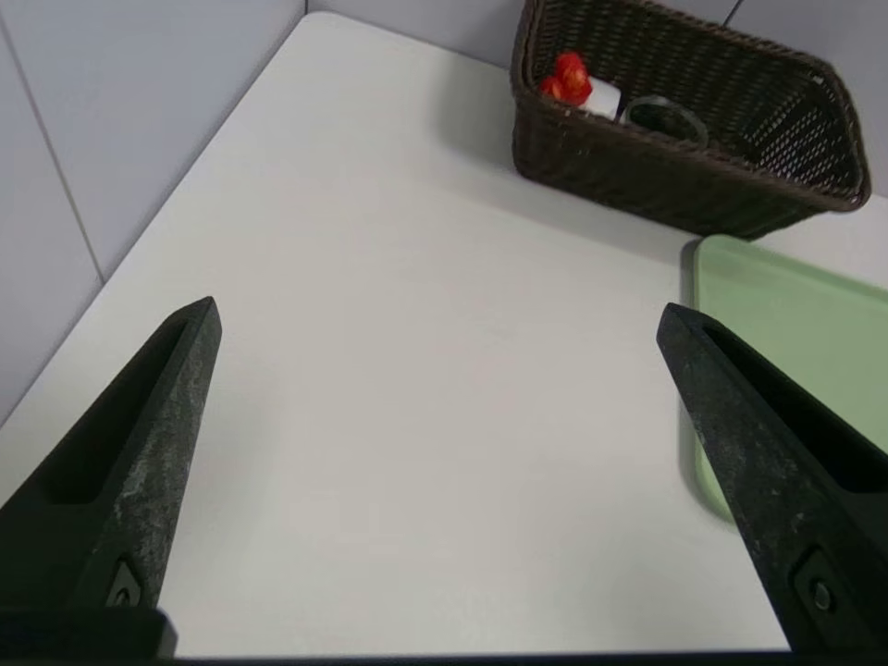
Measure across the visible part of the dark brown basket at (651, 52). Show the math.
True size ≈ 29.3 cm
Edges: (511, 65), (869, 180)
Apparent size = sqrt((869 - 511)^2 + (180 - 65)^2) = 376 px
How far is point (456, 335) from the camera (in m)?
0.43
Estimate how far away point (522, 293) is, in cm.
46.8
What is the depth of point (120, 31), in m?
0.34
